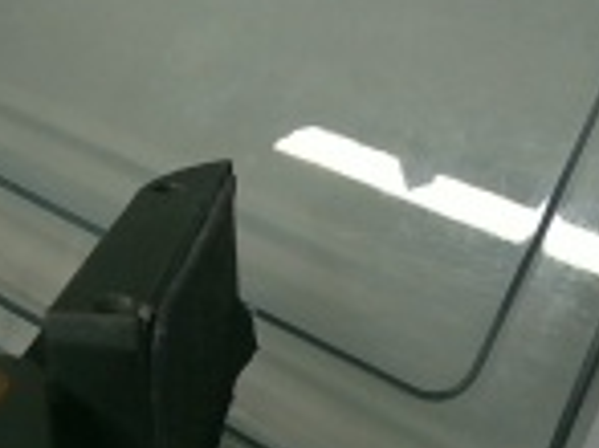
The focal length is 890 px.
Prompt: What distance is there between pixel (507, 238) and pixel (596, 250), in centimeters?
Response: ~1.0 cm

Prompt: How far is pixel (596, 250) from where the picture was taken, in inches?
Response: ~3.7 in

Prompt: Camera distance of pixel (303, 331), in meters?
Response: ~0.111 m

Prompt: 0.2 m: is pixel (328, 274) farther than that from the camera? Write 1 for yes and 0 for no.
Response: 0

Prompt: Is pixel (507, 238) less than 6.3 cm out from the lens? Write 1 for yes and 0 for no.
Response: 0

